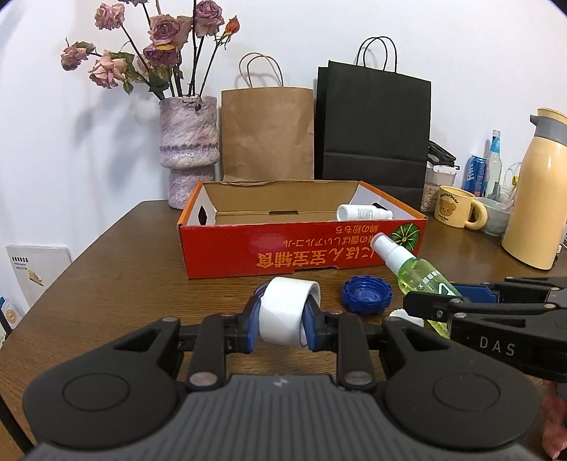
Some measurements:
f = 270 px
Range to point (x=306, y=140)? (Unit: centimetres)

54.6 cm

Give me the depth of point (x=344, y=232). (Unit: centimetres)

31.3 cm

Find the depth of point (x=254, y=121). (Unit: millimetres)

532 mm

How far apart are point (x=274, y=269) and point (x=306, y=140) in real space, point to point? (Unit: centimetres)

34.0 cm

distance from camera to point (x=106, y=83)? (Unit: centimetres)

32.9 cm

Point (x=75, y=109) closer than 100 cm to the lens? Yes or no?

Yes

